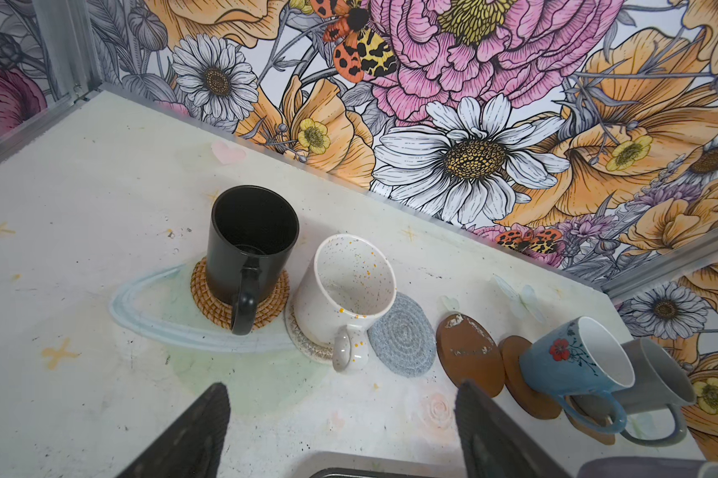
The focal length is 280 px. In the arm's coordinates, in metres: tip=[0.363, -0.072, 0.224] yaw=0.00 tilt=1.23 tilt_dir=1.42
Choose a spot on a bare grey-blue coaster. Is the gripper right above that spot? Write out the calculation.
Bare grey-blue coaster: at (405, 337)
Going straight down, the gripper lands at: (243, 469)
Gap right in the picture ≈ 0.178 m
Gap up in the picture ≈ 0.135 m
Picture right, in the arm's axes = (cos(yaw), sin(yaw)) = (cos(0.00), sin(0.00)) = (1.000, 0.000)
Picture up, in the arm's axes = (-sin(yaw), cos(yaw)) = (0.000, 1.000)
Move = gap right * picture right + gap up * picture up = 0.178 * (1.000, 0.000) + 0.135 * (0.000, 1.000) = (0.178, 0.135) m
Goal = tip + move = (0.363, -0.072) + (0.178, 0.135) = (0.541, 0.063) m
Distance to move = sqrt(0.178^2 + 0.135^2) = 0.223 m
Lined up (within 0.02 m)? 0.223 >= 0.02, so no
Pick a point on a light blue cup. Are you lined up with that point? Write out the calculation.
Light blue cup: at (577, 362)
Going straight down, the gripper lands at: (243, 469)
Gap right in the picture ≈ 0.359 m
Gap up in the picture ≈ 0.096 m
Picture right, in the arm's axes = (cos(yaw), sin(yaw)) = (cos(0.00), sin(0.00)) = (1.000, 0.000)
Picture up, in the arm's axes = (-sin(yaw), cos(yaw)) = (0.000, 1.000)
Move = gap right * picture right + gap up * picture up = 0.359 * (1.000, 0.000) + 0.096 * (0.000, 1.000) = (0.359, 0.096) m
Goal = tip + move = (0.363, -0.072) + (0.359, 0.096) = (0.722, 0.024) m
Distance to move = sqrt(0.359^2 + 0.096^2) = 0.372 m
Lined up (within 0.02 m)? 0.372 >= 0.02, so no
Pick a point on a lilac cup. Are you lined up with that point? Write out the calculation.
Lilac cup: at (629, 474)
Going straight down, the gripper lands at: (243, 469)
Gap right in the picture ≈ 0.277 m
Gap up in the picture ≈ -0.008 m
Picture right, in the arm's axes = (cos(yaw), sin(yaw)) = (cos(0.00), sin(0.00)) = (1.000, 0.000)
Picture up, in the arm's axes = (-sin(yaw), cos(yaw)) = (0.000, 1.000)
Move = gap right * picture right + gap up * picture up = 0.277 * (1.000, 0.000) + (-0.008) * (0.000, 1.000) = (0.277, -0.008) m
Goal = tip + move = (0.363, -0.072) + (0.277, -0.008) = (0.640, -0.080) m
Distance to move = sqrt(0.277^2 + (-0.008)^2) = 0.277 m
Lined up (within 0.02 m)? 0.277 >= 0.02, so no
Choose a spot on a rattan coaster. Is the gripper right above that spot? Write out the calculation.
Rattan coaster: at (210, 301)
Going straight down, the gripper lands at: (243, 469)
Gap right in the picture ≈ -0.065 m
Gap up in the picture ≈ 0.132 m
Picture right, in the arm's axes = (cos(yaw), sin(yaw)) = (cos(0.00), sin(0.00)) = (1.000, 0.000)
Picture up, in the arm's axes = (-sin(yaw), cos(yaw)) = (0.000, 1.000)
Move = gap right * picture right + gap up * picture up = -0.065 * (1.000, 0.000) + 0.132 * (0.000, 1.000) = (-0.065, 0.132) m
Goal = tip + move = (0.363, -0.072) + (-0.065, 0.132) = (0.298, 0.060) m
Distance to move = sqrt((-0.065)^2 + 0.132^2) = 0.147 m
Lined up (within 0.02 m)? 0.147 >= 0.02, so no
